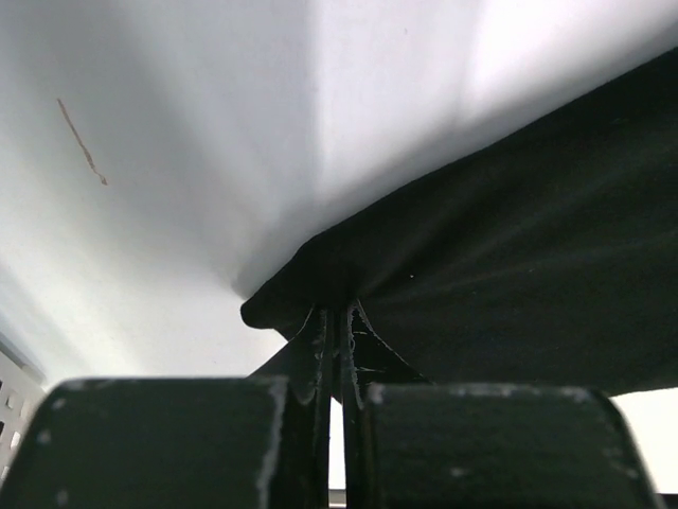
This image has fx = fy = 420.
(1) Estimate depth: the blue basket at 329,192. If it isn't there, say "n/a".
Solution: n/a
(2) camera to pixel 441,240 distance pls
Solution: About 13 cm
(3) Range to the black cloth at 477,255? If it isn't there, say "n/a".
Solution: About 13 cm
